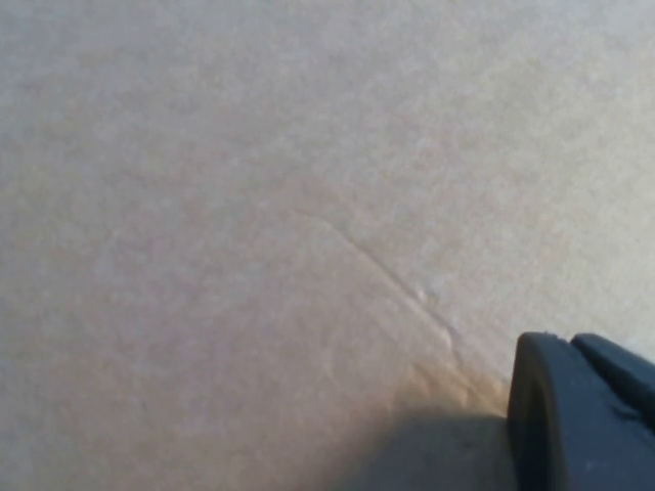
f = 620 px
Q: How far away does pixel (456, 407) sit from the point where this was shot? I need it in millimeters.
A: Roughly 124mm from the viewpoint.
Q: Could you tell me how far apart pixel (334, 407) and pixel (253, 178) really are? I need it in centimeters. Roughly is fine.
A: Roughly 6cm.
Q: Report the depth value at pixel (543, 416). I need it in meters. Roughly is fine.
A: Somewhere near 0.10m.
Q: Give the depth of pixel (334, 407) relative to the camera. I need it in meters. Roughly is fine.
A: Maybe 0.12m.
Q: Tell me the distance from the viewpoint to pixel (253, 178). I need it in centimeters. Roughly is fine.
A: Roughly 14cm from the viewpoint.
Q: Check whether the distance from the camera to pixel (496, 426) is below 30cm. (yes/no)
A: Yes.
